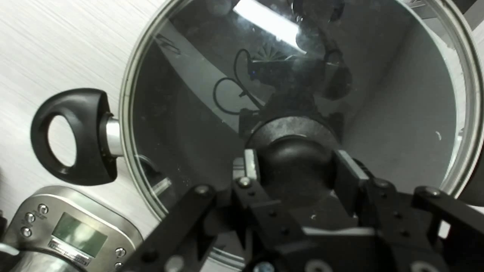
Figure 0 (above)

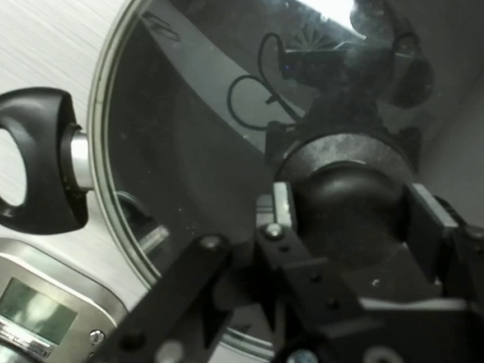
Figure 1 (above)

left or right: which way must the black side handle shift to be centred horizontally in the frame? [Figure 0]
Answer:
Right
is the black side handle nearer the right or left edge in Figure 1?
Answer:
Left
